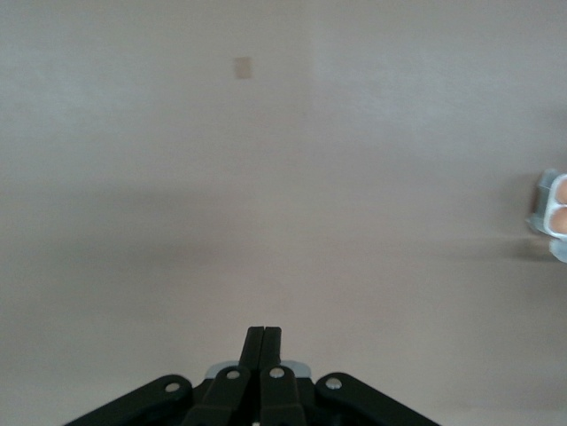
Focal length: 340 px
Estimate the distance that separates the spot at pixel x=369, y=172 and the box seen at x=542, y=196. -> roughly 27.9 centimetres
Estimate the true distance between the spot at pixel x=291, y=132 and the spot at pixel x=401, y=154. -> roughly 17.6 centimetres
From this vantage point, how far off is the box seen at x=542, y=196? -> roughly 54.1 centimetres
